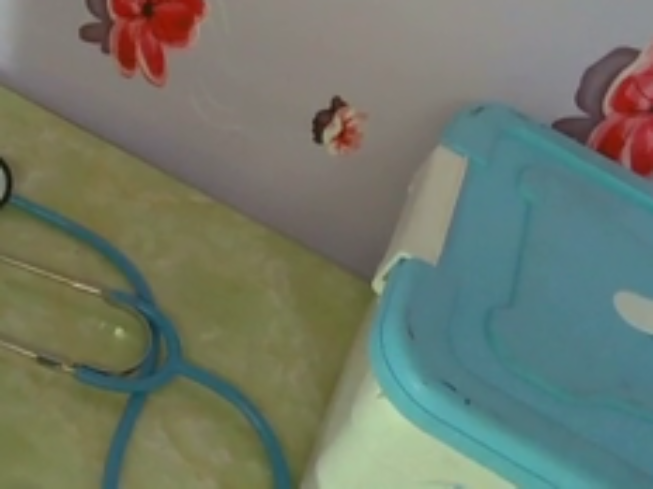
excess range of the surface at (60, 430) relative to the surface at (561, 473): 11.1 centimetres
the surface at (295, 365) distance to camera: 53.7 centimetres
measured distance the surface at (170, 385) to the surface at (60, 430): 7.4 centimetres
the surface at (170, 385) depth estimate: 48.7 centimetres
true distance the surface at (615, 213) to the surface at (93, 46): 37.2 centimetres
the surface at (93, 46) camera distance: 57.0 centimetres
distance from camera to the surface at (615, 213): 46.7 centimetres
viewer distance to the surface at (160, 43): 55.5 centimetres
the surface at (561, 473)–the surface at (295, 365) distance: 23.8 centimetres
